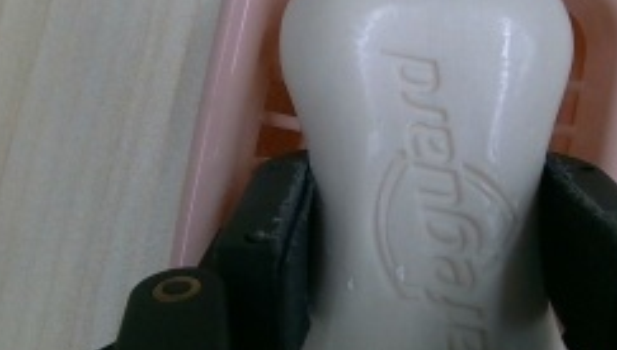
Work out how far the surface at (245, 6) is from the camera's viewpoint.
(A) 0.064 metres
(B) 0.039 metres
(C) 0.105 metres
C
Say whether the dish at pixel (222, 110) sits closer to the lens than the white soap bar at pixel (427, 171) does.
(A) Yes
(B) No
B
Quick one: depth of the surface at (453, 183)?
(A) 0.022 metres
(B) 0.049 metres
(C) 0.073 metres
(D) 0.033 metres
C
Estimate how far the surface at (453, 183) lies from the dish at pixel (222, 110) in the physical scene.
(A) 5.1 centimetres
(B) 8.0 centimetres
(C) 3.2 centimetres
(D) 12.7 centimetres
A
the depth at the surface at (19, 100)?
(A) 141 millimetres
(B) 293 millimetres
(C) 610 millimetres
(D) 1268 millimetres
A
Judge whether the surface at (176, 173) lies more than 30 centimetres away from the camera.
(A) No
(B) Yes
A
